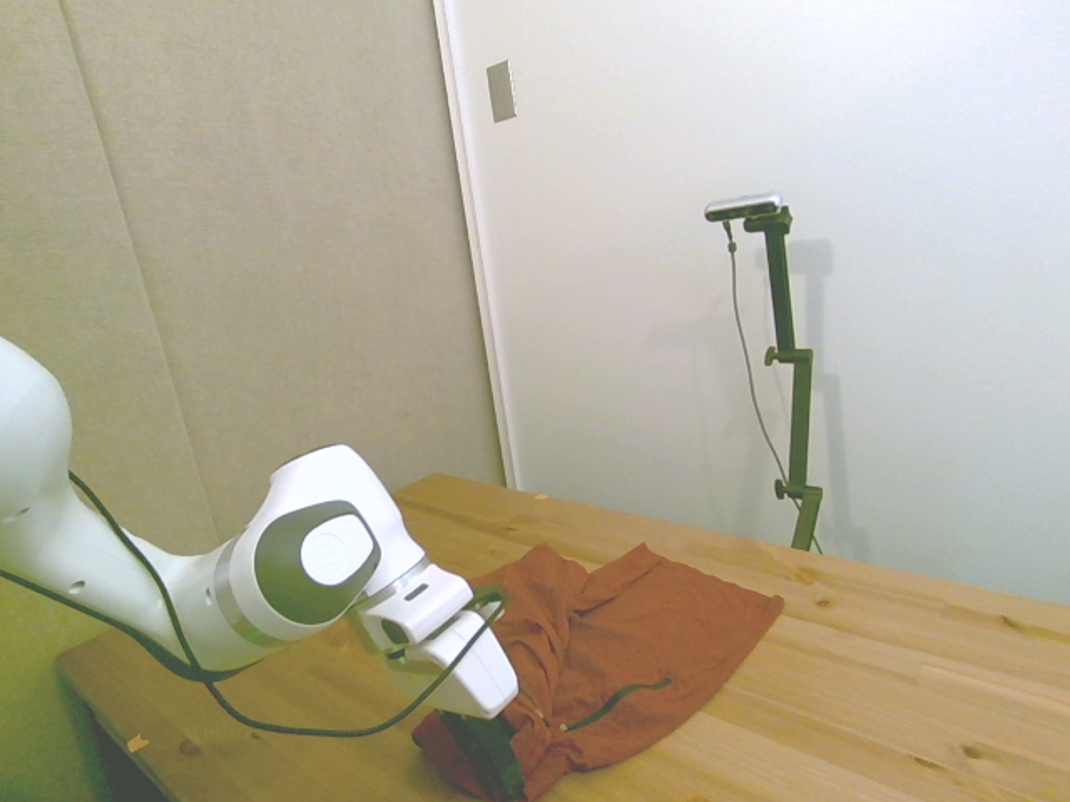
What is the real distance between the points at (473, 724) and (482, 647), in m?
0.10
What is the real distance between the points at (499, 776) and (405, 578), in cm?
19.3
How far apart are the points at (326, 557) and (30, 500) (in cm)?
18.0
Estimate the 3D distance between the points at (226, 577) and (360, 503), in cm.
11.6
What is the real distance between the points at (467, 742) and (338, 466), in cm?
27.5
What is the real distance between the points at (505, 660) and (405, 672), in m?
0.14
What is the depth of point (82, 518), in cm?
46.5
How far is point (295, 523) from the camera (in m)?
0.47
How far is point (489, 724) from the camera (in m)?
0.57
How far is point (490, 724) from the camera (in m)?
0.57
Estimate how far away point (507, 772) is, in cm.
57.2
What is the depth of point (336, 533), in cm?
49.3
